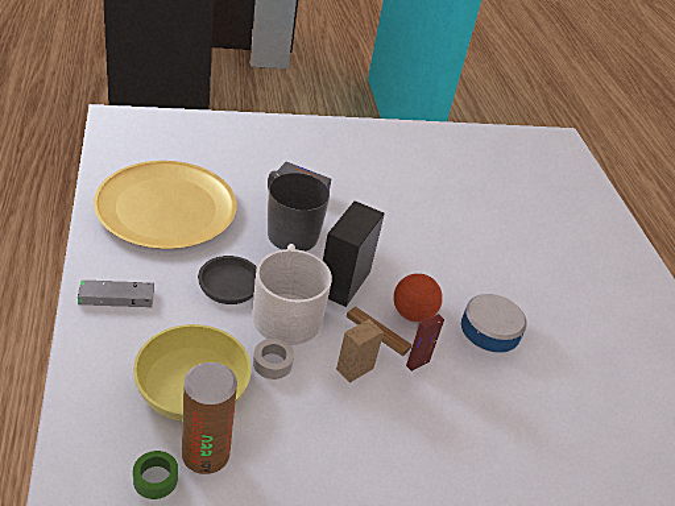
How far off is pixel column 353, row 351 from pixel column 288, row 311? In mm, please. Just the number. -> 96
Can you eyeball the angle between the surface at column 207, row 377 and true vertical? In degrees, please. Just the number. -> 90
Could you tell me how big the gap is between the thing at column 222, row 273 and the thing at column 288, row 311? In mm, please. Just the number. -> 8
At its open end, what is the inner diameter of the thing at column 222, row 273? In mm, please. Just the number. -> 78
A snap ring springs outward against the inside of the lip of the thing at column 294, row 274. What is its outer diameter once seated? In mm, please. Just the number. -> 89
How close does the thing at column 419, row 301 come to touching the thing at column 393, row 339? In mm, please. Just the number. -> 27
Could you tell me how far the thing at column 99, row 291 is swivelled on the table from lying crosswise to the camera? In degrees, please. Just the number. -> 5
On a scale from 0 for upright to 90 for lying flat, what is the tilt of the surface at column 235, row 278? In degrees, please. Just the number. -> 90
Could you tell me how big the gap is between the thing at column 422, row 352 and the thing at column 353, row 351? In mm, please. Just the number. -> 44
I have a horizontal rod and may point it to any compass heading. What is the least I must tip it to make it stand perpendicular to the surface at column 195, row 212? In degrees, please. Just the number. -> 90
